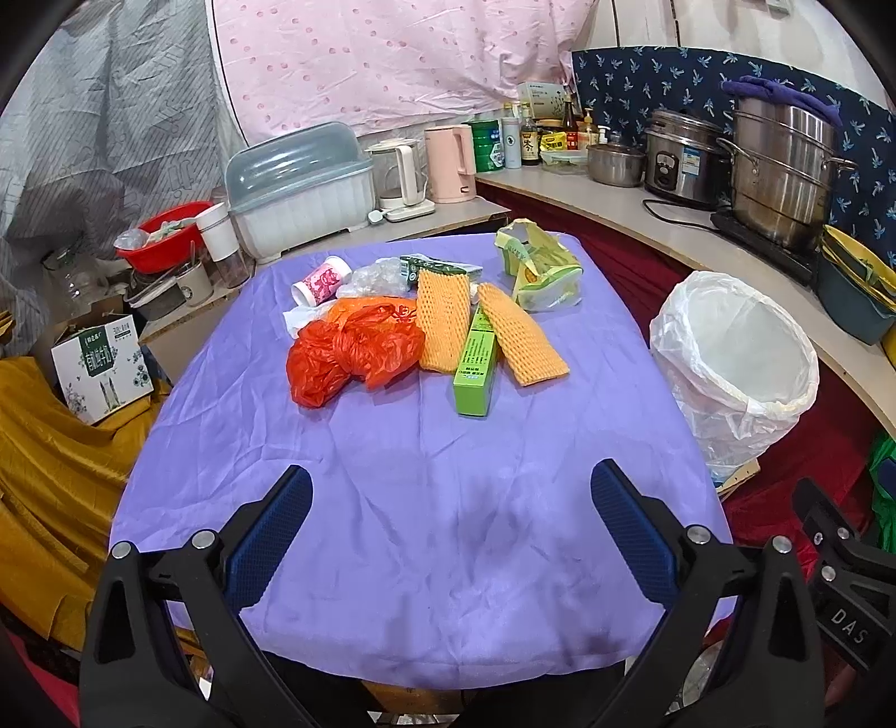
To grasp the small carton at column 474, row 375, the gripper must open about 3 centimetres.
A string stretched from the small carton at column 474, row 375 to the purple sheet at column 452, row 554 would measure 16 centimetres.
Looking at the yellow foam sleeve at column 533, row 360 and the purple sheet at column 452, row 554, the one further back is the yellow foam sleeve.
